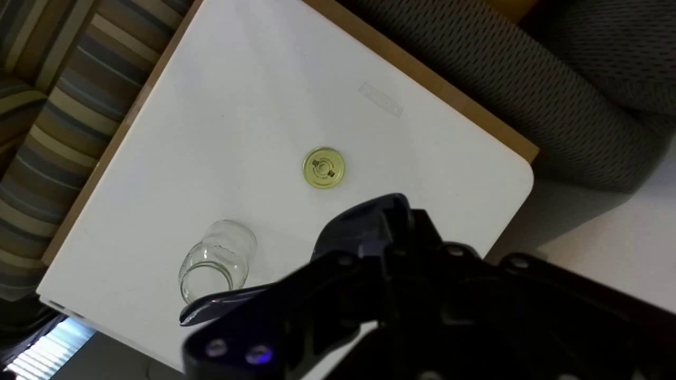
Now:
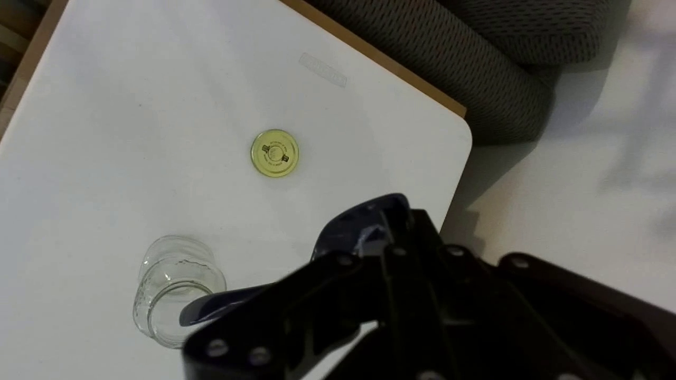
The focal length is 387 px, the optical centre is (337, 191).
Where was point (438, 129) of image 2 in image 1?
[493, 167]
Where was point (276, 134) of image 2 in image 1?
[327, 152]
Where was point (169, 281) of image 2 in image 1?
[204, 258]
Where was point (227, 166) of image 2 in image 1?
[281, 172]
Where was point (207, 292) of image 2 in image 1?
[226, 279]
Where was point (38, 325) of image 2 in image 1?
[132, 263]
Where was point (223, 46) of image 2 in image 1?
[294, 73]
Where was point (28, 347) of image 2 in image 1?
[124, 277]
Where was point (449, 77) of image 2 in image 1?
[527, 114]
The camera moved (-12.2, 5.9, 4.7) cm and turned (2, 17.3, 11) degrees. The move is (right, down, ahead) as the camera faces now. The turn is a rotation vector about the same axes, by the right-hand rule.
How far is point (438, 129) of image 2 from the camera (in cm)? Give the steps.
In image 1: (493, 167)
Lens distortion: small
With the camera's turn undone = (493, 167) rotated by (-2, -17.3, -11) degrees = (363, 165)
Parallax in x = 363 − 438 = -75 px
Pixels from centre = 363 − 337 = 26 px
Depth = (focal length × move right − pixels from centre × move ahead) ÷ parallax = (387 × (-12.2) − 26 × 4.7) ÷ (-75) = (-4721.4 − 122.2) ÷ (-75) = -4843.6 ÷ (-75) = 64.6 cm
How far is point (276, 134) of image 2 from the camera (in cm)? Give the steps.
In image 1: (327, 152)
Lens distortion: small
With the camera's turn undone = (327, 152) rotated by (-2, -17.3, -11) degrees = (200, 178)
Parallax in x = 200 − 276 = -76 px
Pixels from centre = 200 − 337 = -137 px
Depth = (focal length × move right − pixels from centre × move ahead) ÷ parallax = (387 × (-12.2) − (-137) × 4.7) ÷ (-76) = (-4721.4 − (-643.9)) ÷ (-76) = -4077.5 ÷ (-76) = 53.7 cm
